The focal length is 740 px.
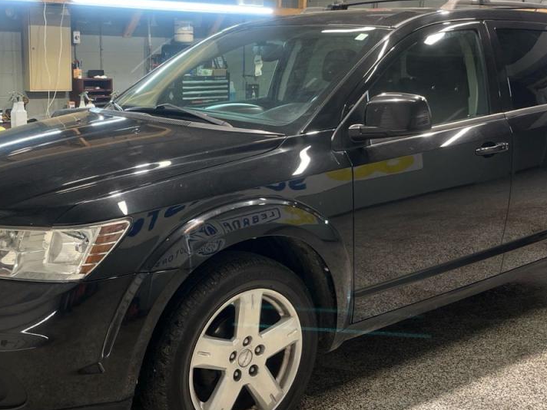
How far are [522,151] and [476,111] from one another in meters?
0.28

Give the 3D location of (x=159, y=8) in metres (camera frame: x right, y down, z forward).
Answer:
(-1.04, -1.80, 6.65)

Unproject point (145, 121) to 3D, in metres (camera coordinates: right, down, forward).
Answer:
(-0.46, -0.30, 2.63)

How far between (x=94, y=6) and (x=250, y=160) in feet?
16.2

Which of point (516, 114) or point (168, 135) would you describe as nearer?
point (168, 135)

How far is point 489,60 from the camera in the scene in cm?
300

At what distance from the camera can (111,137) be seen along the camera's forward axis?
243 cm

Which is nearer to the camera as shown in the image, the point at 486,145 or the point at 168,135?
the point at 168,135

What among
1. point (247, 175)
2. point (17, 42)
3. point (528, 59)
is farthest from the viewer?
point (17, 42)

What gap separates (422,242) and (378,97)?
59 cm

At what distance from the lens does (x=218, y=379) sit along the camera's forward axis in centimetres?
227

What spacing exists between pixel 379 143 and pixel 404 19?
55 centimetres

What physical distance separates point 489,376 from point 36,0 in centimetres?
461

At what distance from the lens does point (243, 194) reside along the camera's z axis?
2195 mm

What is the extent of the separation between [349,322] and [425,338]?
87cm

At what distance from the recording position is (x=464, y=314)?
11.9ft

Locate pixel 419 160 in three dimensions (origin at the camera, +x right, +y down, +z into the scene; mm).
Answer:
(521, -159, 2649)

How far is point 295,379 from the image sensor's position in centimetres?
242

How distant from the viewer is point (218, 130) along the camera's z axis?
2.45 meters

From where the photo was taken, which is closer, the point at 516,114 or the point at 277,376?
the point at 277,376

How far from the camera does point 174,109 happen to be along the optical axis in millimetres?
2698

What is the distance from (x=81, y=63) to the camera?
22.8 ft

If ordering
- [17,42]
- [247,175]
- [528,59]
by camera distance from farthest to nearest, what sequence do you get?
1. [17,42]
2. [528,59]
3. [247,175]
